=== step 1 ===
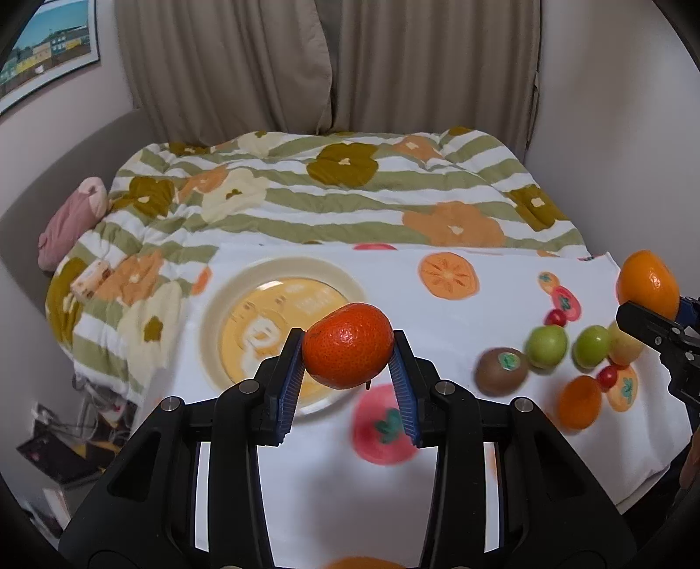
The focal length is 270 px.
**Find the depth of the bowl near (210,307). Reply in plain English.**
The bowl near (210,307) sits 284 mm from the camera.

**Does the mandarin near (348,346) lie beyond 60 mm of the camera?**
yes

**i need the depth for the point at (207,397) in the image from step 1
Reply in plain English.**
The camera is separated from the point at (207,397) in the image from step 1 by 237 mm.

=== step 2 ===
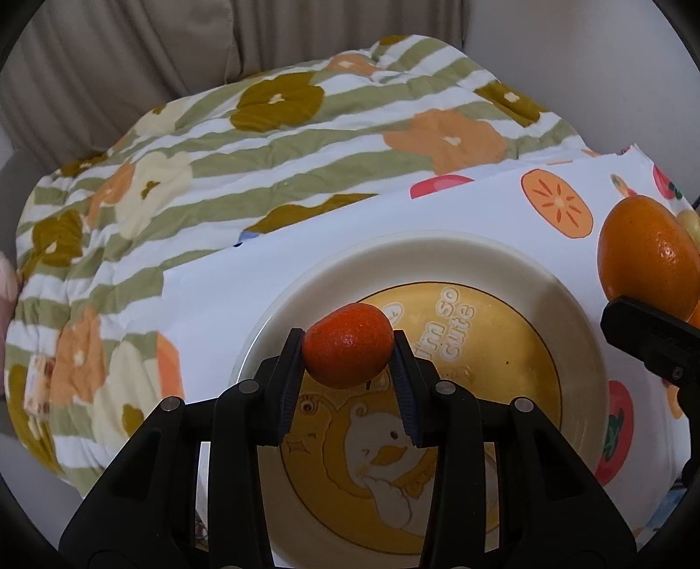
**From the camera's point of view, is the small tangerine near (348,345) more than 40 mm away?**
yes

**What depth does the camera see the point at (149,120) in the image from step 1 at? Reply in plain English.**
The distance between the lens and the point at (149,120) in the image from step 1 is 1047 mm.

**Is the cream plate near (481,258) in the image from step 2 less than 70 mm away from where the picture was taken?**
no

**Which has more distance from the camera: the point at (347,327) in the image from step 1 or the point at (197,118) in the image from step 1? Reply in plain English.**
Comparing how far the point at (197,118) in the image from step 1 and the point at (347,327) in the image from step 1 are from the camera, the farther is the point at (197,118) in the image from step 1.

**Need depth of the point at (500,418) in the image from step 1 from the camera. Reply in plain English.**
From the lens, the point at (500,418) in the image from step 1 is about 63 mm away.

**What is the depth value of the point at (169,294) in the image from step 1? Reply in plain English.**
The camera's distance to the point at (169,294) in the image from step 1 comes out to 577 mm.

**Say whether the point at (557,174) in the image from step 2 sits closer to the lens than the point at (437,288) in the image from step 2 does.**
no

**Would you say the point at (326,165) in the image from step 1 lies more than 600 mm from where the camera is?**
yes

